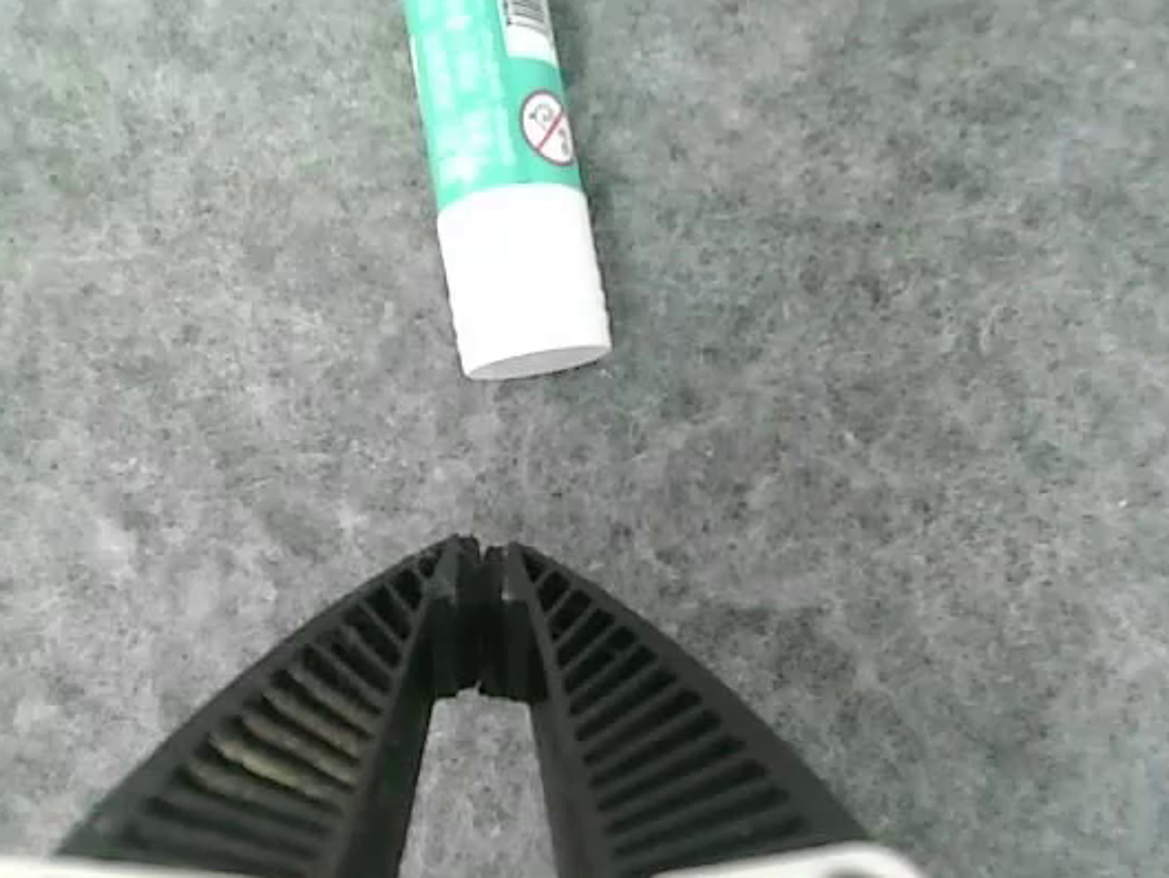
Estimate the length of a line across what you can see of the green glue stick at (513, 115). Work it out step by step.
True span ~ 1.9 cm
Edges: (424, 131), (567, 106)
Span in pixels = sqrt((567 - 424)**2 + (131 - 106)**2) = 145 px
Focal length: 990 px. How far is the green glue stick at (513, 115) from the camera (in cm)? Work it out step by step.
Distance = focal length * true span / span in pixels = 990 * 1.9 / 145 = 13.0 cm
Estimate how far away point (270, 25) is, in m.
0.149
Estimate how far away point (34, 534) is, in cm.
14.2
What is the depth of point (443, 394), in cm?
14.1
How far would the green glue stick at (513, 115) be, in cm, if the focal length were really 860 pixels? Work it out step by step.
Distance = focal length * true span / span in pixels = 860 * 1.9 / 145 = 11.3 cm
